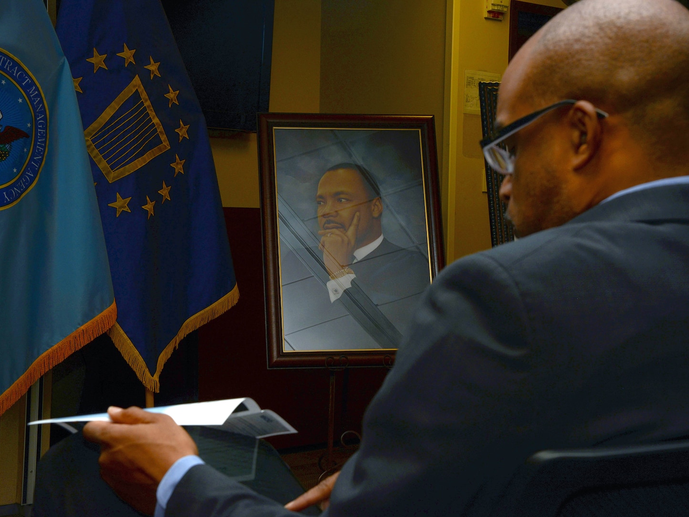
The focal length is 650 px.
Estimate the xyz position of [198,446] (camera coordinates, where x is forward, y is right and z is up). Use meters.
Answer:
(0.85, -0.19, -0.25)

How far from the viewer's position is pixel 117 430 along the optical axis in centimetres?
81

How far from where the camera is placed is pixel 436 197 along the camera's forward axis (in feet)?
7.95

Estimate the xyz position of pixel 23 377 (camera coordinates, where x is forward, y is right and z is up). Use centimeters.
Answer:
(195, -97, -36)

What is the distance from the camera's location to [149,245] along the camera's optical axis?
2203 millimetres

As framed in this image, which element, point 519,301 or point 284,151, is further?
point 284,151

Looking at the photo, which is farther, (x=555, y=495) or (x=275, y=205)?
(x=275, y=205)

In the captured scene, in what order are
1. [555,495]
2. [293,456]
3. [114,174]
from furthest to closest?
1. [293,456]
2. [114,174]
3. [555,495]

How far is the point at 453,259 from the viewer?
299cm

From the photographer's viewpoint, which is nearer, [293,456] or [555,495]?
[555,495]

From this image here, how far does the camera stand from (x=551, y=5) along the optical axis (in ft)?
10.2

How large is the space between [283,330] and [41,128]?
3.19 feet

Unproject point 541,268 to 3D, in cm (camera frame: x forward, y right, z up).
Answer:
(55, 17, -1)

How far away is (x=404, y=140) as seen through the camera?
2.45 m

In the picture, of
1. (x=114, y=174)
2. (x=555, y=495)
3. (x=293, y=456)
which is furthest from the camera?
(x=293, y=456)

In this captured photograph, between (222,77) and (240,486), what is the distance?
2.67 meters

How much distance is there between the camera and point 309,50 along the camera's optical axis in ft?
11.7

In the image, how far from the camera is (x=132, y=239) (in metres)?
2.19

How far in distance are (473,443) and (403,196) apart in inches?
75.0

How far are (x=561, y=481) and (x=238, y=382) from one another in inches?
109

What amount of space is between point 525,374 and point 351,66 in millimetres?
3210

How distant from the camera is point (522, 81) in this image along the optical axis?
79cm

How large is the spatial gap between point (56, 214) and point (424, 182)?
1270 millimetres
